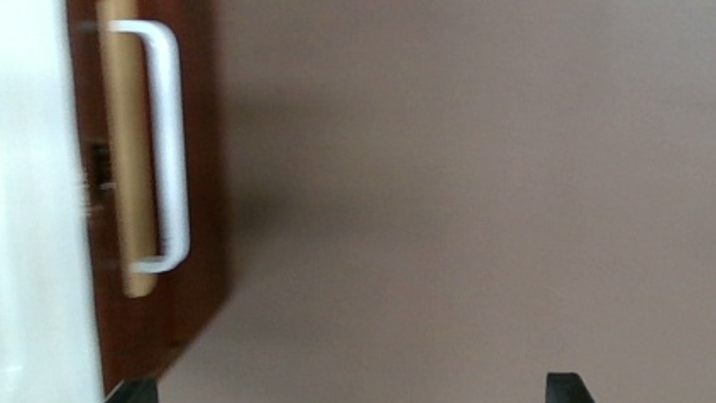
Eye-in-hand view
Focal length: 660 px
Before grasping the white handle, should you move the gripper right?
No.
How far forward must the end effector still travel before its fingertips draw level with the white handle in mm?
266 millimeters.
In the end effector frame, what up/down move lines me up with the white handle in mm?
Up: 53 millimeters.
